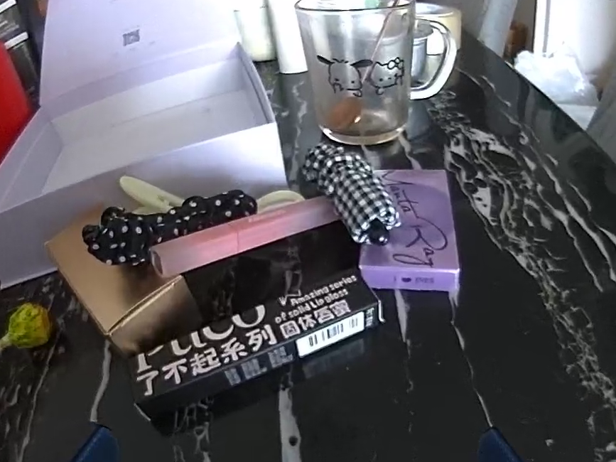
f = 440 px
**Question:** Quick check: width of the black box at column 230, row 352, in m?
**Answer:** Approx. 0.029 m

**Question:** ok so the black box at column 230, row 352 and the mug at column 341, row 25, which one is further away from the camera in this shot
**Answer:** The mug

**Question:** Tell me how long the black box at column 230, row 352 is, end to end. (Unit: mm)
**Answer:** Approx. 115 mm

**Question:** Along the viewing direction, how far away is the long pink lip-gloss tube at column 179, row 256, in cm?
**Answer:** Approx. 19.2 cm

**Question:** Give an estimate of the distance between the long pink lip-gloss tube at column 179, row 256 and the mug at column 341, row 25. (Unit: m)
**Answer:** Approx. 0.181 m

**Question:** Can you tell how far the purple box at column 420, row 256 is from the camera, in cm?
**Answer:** Approx. 21.2 cm

